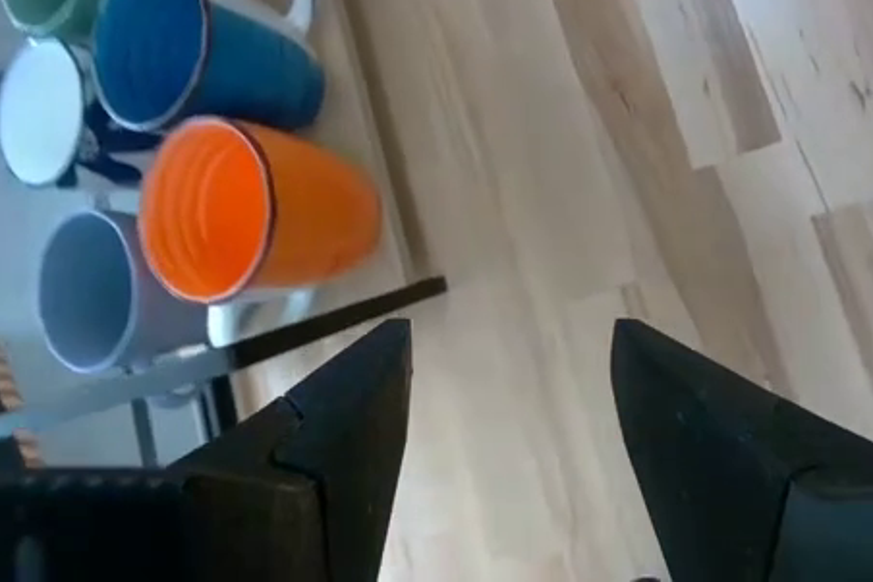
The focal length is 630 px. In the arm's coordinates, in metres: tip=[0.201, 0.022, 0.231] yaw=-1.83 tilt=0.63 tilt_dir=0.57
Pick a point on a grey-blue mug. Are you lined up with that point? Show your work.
Grey-blue mug: at (93, 289)
Going straight down, the gripper lands at: (710, 302)
Error right in the picture ~ -0.315 m
Error up in the picture ~ 0.009 m
Picture right, in the arm's axes = (cos(yaw), sin(yaw)) = (cos(-1.83), sin(-1.83)) = (-0.256, -0.967)
Picture up, in the arm's axes = (-sin(yaw), cos(yaw)) = (0.967, -0.256)
Move = error right * picture right + error up * picture up = -0.315 * (-0.256, -0.967) + 0.009 * (0.967, -0.256) = (0.089, 0.302) m
Goal = tip + move = (0.201, 0.022) + (0.089, 0.302) = (0.290, 0.324) m
Length of the move = sqrt(0.089**2 + 0.302**2) = 0.315 m
Lined up (within 0.02 m)? 0.315 >= 0.02, so no
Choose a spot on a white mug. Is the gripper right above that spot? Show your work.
White mug: at (41, 115)
Going straight down, the gripper lands at: (710, 302)
Error right in the picture ~ -0.312 m
Error up in the picture ~ 0.103 m
Picture right, in the arm's axes = (cos(yaw), sin(yaw)) = (cos(-1.83), sin(-1.83)) = (-0.256, -0.967)
Picture up, in the arm's axes = (-sin(yaw), cos(yaw)) = (0.967, -0.256)
Move = error right * picture right + error up * picture up = -0.312 * (-0.256, -0.967) + 0.103 * (0.967, -0.256) = (0.179, 0.275) m
Goal = tip + move = (0.201, 0.022) + (0.179, 0.275) = (0.380, 0.297) m
Length of the move = sqrt(0.179**2 + 0.275**2) = 0.328 m
Lined up (within 0.02 m)? 0.328 >= 0.02, so no
